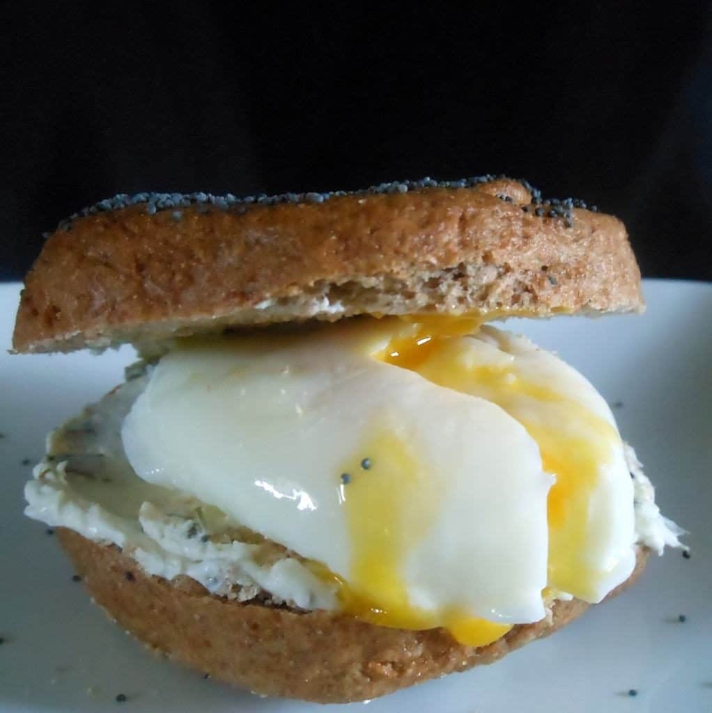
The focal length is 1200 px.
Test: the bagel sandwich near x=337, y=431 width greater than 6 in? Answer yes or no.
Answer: No.
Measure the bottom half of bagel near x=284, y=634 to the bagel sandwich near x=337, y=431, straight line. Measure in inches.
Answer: 1.2 in.
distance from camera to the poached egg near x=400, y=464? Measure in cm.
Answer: 16.5 cm.
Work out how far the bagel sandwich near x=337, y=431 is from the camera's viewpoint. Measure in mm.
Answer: 169 mm.
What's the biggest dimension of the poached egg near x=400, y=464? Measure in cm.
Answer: 7.3 cm.
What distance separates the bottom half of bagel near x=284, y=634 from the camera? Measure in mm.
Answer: 173 mm.
